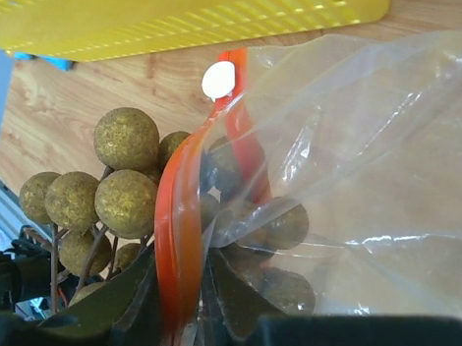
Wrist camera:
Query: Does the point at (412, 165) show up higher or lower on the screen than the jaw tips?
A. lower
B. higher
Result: B
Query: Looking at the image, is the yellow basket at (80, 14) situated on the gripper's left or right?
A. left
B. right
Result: A
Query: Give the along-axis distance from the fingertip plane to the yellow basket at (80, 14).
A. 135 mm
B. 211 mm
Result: B
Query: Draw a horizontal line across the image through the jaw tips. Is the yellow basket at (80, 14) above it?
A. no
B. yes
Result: B
